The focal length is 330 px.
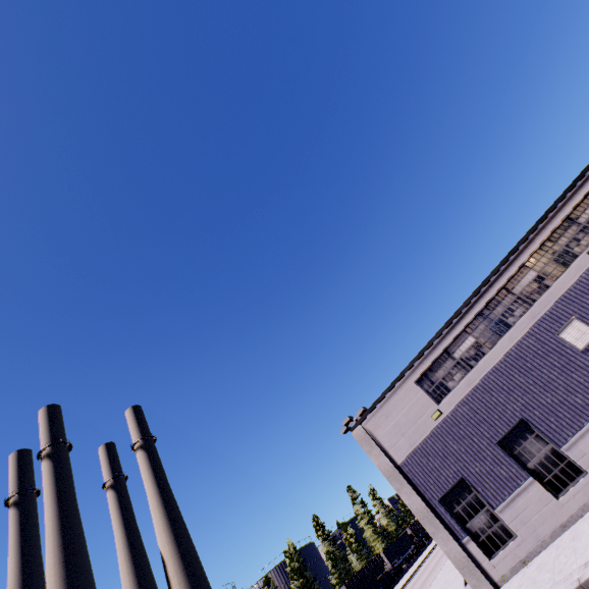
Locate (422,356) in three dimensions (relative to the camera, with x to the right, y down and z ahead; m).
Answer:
(6.35, 3.05, 15.73)

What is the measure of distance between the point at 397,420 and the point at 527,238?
1033 centimetres

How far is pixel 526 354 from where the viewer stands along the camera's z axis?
13262 millimetres

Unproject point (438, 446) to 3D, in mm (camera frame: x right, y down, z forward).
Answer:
(6504, 6822, 14235)

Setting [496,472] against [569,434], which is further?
[496,472]

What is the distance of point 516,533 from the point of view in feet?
39.1

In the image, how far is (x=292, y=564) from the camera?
54018mm

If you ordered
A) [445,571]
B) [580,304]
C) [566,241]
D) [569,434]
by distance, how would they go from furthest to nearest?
1. [445,571]
2. [566,241]
3. [580,304]
4. [569,434]

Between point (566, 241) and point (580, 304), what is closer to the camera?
point (580, 304)

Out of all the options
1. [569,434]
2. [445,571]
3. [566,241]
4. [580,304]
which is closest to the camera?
[569,434]

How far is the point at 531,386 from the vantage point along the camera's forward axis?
12860mm

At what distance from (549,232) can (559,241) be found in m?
0.53

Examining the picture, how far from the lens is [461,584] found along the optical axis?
55.5 ft

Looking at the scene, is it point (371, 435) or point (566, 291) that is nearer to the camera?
point (566, 291)

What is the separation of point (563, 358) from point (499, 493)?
233 inches

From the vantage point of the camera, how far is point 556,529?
1129 centimetres

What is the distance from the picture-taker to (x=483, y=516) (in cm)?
1275

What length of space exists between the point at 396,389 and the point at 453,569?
15.7 meters

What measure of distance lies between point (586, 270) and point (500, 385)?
5.81m

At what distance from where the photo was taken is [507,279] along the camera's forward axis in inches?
570

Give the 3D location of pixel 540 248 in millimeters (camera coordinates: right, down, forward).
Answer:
(11045, -2047, 14145)

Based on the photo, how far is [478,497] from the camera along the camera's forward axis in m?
13.0

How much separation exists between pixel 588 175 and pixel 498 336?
793 cm
